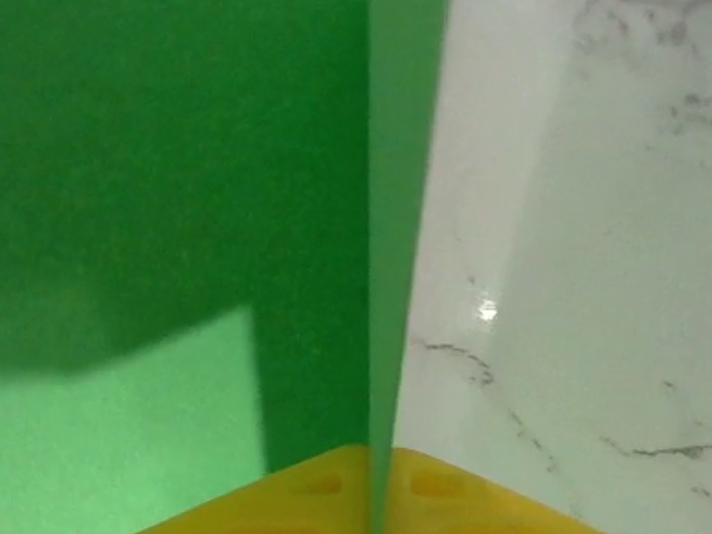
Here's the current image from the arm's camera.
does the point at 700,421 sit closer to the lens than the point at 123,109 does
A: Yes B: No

A

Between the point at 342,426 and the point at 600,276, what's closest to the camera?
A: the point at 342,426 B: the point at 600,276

B

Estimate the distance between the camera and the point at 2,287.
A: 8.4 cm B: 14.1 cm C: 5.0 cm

B

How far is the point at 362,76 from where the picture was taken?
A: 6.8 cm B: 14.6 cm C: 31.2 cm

B

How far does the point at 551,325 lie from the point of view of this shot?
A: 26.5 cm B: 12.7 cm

B

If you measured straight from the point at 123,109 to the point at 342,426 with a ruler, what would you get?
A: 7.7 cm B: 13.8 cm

A

